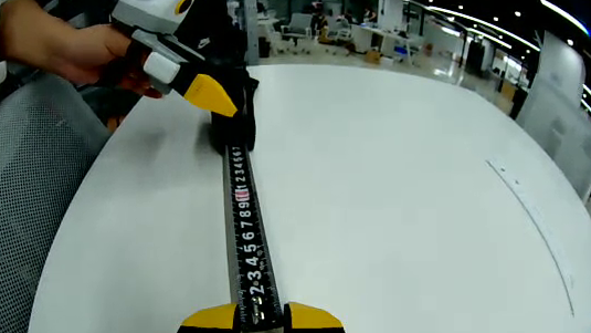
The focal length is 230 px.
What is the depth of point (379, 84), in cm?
45.5
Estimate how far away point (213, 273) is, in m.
0.149
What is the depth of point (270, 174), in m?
0.227
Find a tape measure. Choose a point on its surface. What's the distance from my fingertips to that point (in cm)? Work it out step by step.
Where the fingertips would meet: pixel (270, 293), depth ≈ 12.5 cm
Tape measure: pixel (249, 251), depth ≈ 14.8 cm
Forward = object depth − fingertip depth = 14.8 − 12.5 = 2.3 cm
Right of the fingertips ≈ -1.3 cm
Down from the fingertips ≈ -1.9 cm
Distance = √(forward² + right² + down²) = √(2.3² + (-1.3)² + (-1.9)²) = 3.3 cm
